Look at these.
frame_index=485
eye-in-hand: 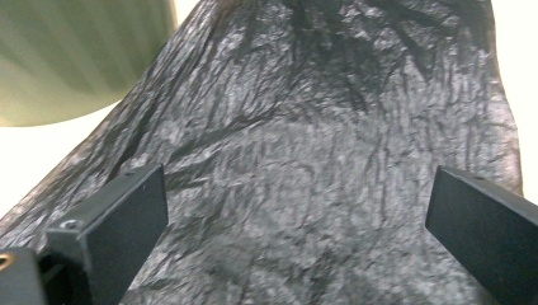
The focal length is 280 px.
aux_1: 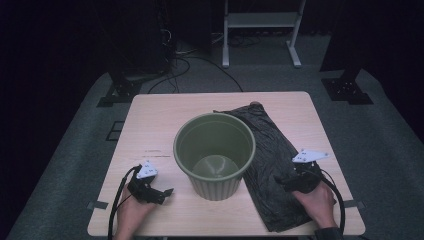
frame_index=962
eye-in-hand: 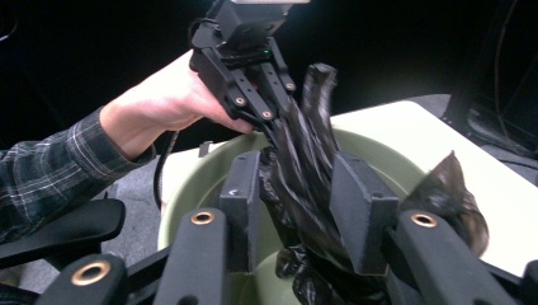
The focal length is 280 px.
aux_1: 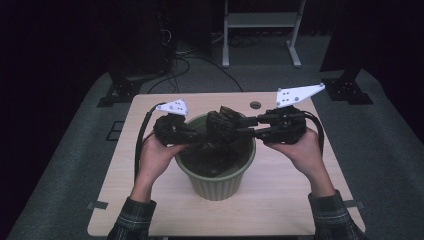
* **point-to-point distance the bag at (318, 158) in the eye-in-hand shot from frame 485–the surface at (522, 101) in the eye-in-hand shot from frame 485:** 14.6 cm
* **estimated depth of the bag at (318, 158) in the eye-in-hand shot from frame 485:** 15.8 cm
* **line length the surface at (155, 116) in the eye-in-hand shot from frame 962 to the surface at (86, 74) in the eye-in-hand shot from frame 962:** 107.2 cm
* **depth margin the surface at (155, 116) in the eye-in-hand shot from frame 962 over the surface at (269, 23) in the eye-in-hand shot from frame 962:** 6.2 cm
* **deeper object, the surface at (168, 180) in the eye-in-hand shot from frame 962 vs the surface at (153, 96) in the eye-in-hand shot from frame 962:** The surface at (168, 180) in the eye-in-hand shot from frame 962
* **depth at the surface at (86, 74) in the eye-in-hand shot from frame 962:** 110.5 cm
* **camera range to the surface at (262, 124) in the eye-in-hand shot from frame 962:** 21.8 cm
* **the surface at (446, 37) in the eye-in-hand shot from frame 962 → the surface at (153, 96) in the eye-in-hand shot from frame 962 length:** 156.2 cm
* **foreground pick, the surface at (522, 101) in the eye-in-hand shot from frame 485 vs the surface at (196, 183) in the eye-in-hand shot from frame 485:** The surface at (196, 183) in the eye-in-hand shot from frame 485
